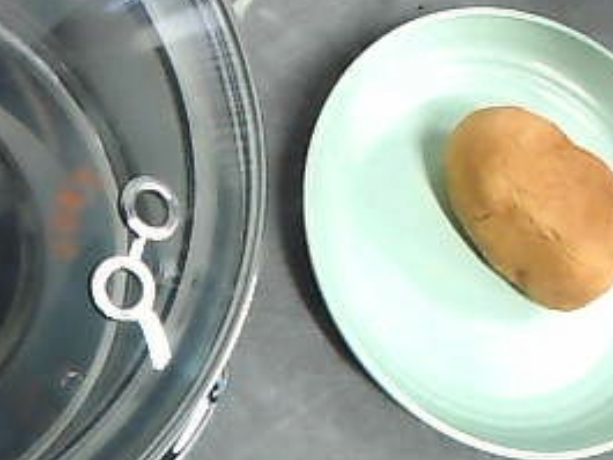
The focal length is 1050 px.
1. How far off is the plate seen at (385,299) from whoever took this picture? Round it. Answer in a sentence.
The image puts the plate seen at (385,299) at a depth of 0.44 meters.
2. What distance separates the spot at pixel (322,458) from the camera? Round it. Answer in a sentence.
The estimated depth of the spot at pixel (322,458) from the camera is 0.42 meters.
3. i need the depth for the potato
Round it. Answer in a sentence.
Measured from the camera, the potato is 0.44 meters away.
4. Checking: how far is the spot at pixel (188,223) from the spot at pixel (466,391)? Round it. Answer in a sentence.
A string stretched from the spot at pixel (188,223) to the spot at pixel (466,391) would measure 0.19 meters.
